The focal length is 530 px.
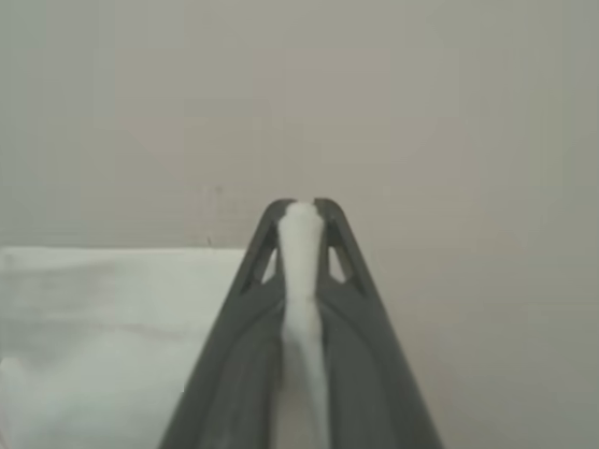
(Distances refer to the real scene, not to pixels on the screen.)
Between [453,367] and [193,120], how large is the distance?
1.050 feet

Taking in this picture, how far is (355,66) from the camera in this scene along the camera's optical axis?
1.342 feet

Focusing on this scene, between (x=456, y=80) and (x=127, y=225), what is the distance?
1.187 feet

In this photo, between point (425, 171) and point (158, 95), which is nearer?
point (425, 171)

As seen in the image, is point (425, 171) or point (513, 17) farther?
point (425, 171)

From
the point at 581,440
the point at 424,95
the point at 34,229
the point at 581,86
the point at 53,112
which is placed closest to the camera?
the point at 581,86

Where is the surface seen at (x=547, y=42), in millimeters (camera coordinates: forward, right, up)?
(350, 176, 128)

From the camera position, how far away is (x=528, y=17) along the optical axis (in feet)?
1.144

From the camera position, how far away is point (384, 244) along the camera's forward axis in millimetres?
449

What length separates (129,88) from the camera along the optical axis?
0.500 metres

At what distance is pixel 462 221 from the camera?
0.417 meters

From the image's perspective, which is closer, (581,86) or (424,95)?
(581,86)

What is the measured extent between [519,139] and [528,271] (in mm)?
105

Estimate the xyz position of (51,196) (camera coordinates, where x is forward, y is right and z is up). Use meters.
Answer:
(0.588, -0.274, 0.032)

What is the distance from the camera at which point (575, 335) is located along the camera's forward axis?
1.354 feet

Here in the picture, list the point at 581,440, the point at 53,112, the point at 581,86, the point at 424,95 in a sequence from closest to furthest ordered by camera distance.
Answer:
1. the point at 581,86
2. the point at 424,95
3. the point at 581,440
4. the point at 53,112

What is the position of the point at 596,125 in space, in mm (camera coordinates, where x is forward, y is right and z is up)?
(356, 211, 70)

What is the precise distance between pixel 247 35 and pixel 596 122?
0.282 metres

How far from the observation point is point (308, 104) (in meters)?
0.435

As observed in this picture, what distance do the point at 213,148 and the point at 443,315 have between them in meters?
0.252

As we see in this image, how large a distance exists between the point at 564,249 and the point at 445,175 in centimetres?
10.4

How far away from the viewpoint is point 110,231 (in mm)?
569

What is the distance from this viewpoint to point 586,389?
42.4 centimetres
